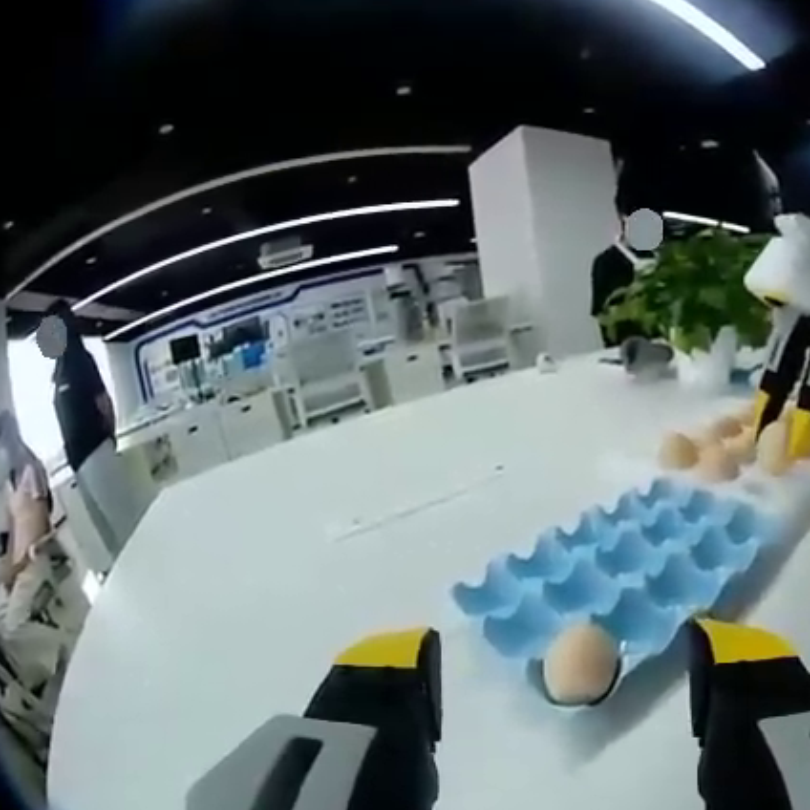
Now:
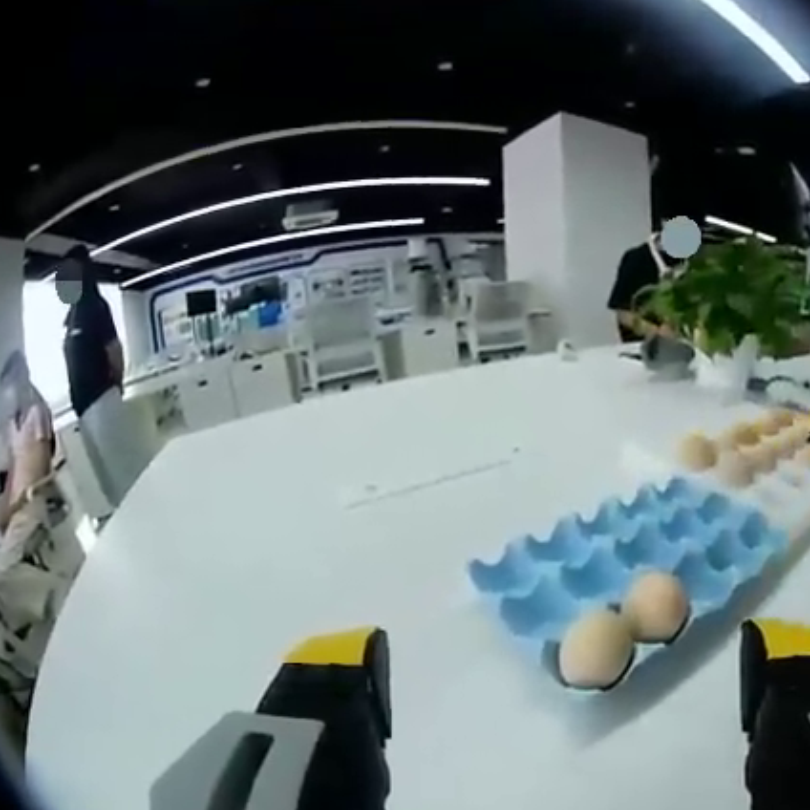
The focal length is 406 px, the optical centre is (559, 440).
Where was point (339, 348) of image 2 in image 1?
[324, 382]
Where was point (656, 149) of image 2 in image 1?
[619, 153]
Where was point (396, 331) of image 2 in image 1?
[379, 360]
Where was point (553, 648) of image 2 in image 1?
[536, 666]
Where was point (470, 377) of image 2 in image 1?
[453, 398]
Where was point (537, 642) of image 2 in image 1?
[522, 661]
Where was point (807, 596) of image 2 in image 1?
[803, 587]
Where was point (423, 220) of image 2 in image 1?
[397, 247]
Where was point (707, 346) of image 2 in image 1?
[684, 343]
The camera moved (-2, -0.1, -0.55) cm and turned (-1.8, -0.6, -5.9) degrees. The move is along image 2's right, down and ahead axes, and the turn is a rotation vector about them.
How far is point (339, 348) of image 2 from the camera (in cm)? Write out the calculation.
Match in image 1: (324, 382)
Lens distortion: too large to triangulate
Estimated depth ≈ 227.9 cm
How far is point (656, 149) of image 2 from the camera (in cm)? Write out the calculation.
Match in image 1: (619, 153)
Lens distortion: too large to triangulate
Estimated depth ≈ 325.6 cm
